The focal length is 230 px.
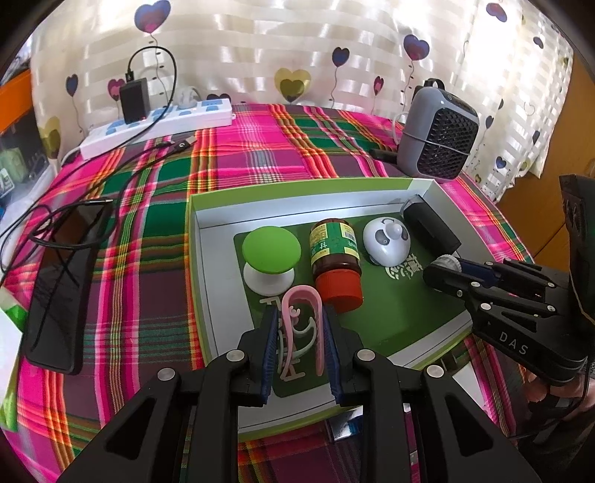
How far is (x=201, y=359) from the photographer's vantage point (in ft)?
0.369

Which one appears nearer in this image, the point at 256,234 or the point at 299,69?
the point at 256,234

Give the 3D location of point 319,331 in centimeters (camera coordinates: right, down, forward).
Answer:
(1.2, 4.1, 11.4)

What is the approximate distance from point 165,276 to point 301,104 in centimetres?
41.4

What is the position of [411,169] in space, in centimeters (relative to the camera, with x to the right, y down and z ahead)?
(14.8, -10.7, 25.5)

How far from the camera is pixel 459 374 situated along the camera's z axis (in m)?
0.106

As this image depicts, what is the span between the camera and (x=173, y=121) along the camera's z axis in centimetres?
25.0

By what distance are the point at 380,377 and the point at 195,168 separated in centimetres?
24.0

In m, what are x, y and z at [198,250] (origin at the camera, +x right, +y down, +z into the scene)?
(-0.064, -0.001, 0.141)

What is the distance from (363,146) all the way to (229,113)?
0.672ft

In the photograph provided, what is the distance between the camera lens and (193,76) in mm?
280

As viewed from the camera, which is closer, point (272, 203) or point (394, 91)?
point (272, 203)

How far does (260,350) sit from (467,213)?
1.052 feet

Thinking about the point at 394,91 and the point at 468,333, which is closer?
the point at 468,333

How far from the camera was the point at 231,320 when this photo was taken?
12.8 centimetres

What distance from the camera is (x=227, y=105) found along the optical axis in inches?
11.23

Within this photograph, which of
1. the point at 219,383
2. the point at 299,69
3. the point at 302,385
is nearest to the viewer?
the point at 219,383

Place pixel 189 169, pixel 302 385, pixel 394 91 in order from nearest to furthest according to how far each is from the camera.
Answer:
pixel 302 385
pixel 189 169
pixel 394 91

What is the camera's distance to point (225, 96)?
0.336 m

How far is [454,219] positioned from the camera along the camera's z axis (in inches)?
7.66

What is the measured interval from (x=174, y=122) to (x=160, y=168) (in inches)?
3.98

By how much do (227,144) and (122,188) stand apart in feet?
0.446

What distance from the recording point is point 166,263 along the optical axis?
0.474 feet
